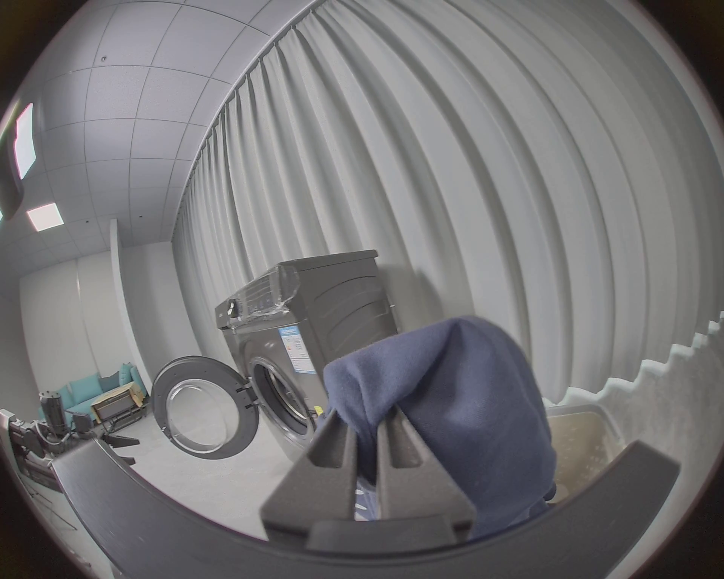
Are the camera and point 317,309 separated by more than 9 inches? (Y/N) Y
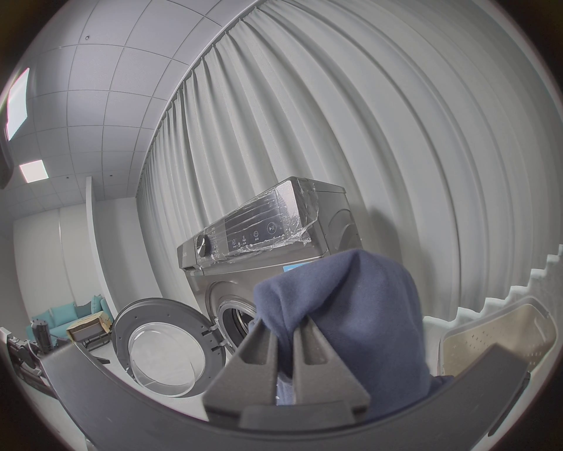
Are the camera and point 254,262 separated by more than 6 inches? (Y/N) Y
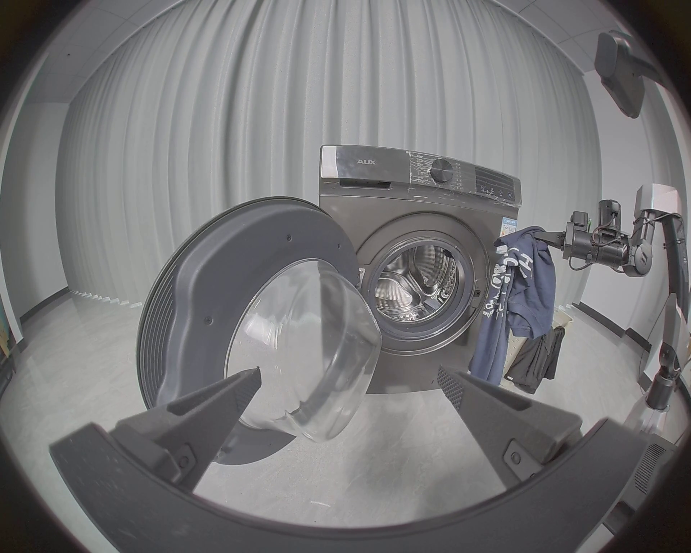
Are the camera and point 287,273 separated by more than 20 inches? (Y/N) N
